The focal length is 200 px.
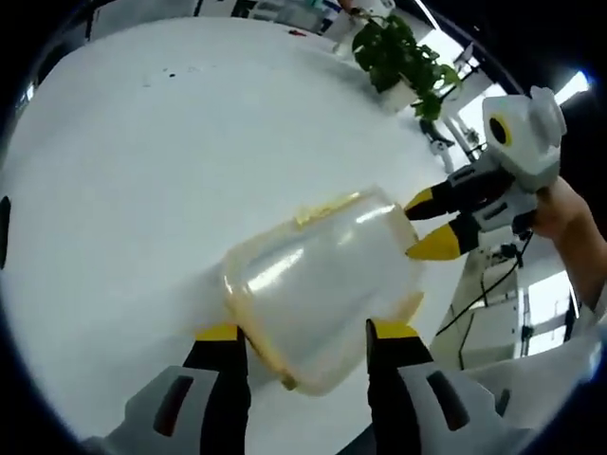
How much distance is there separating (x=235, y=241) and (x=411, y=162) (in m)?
0.450

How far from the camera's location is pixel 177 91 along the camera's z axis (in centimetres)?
19.9

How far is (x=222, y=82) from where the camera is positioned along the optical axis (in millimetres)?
245

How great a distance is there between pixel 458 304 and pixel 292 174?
100.31 inches

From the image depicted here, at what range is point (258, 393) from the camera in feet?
0.428

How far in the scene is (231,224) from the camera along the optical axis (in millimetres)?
181

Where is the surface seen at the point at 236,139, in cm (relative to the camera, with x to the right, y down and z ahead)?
(-8.7, -10.8, 21.8)

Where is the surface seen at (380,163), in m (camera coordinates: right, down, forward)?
(0.138, -0.123, 0.352)

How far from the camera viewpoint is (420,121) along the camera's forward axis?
63.4cm

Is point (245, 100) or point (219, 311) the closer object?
point (219, 311)

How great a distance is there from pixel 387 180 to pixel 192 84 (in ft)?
1.232

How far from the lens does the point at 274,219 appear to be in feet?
0.672

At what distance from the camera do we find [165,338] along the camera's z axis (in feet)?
0.373

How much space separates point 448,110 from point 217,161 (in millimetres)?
5017

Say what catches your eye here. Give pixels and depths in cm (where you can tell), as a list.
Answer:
- potted plant (403, 62)
- yellow latch (327, 205)
- clear plastic food container (318, 289)
- white desk (142, 161): 15.1 cm

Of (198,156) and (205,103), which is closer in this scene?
(198,156)

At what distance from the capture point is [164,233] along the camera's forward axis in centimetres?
14.6

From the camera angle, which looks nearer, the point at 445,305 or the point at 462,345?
the point at 445,305
